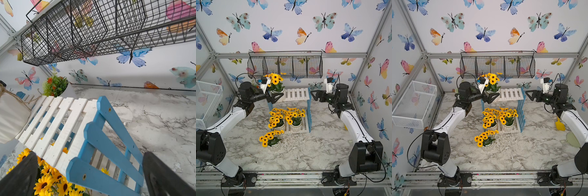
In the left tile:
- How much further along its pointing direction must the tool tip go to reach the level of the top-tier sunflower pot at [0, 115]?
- Looks like 11.7 centimetres.
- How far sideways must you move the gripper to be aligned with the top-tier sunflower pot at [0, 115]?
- 16.7 centimetres left or so.
